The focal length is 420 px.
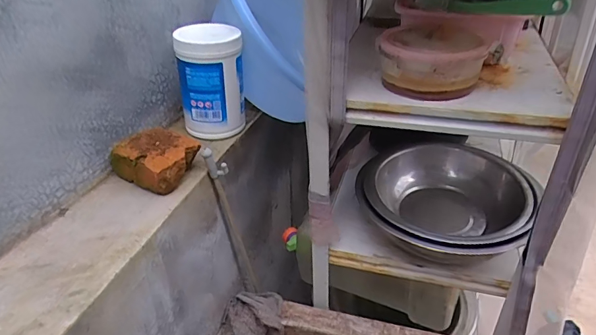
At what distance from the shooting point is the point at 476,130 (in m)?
0.536

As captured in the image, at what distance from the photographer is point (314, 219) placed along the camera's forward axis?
0.676 m

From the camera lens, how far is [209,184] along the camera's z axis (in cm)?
61.5

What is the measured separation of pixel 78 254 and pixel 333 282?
55.7 cm

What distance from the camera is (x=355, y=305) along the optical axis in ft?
2.896

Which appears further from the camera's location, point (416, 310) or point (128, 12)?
point (416, 310)

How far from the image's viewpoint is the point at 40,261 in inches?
18.01

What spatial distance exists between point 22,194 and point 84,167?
0.090 m

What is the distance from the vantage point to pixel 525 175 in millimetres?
715

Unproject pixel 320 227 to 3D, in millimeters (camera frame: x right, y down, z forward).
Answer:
(37, 97, 683)

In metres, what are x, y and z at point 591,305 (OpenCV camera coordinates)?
(1.035, 0.487, 1.491)

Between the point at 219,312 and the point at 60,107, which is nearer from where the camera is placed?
the point at 60,107

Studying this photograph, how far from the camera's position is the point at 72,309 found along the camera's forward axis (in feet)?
1.345

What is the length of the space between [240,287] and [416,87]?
469 millimetres

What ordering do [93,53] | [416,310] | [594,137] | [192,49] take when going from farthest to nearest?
[416,310]
[192,49]
[93,53]
[594,137]

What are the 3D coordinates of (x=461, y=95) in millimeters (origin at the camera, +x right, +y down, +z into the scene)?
(214, -94, 553)

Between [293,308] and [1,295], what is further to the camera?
[293,308]

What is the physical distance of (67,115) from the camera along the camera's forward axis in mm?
521

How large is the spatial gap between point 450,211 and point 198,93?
0.498m

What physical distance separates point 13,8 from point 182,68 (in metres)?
0.226

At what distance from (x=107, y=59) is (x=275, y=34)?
41.7cm

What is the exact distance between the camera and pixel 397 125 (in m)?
0.561

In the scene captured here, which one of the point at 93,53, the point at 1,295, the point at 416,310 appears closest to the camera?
the point at 1,295
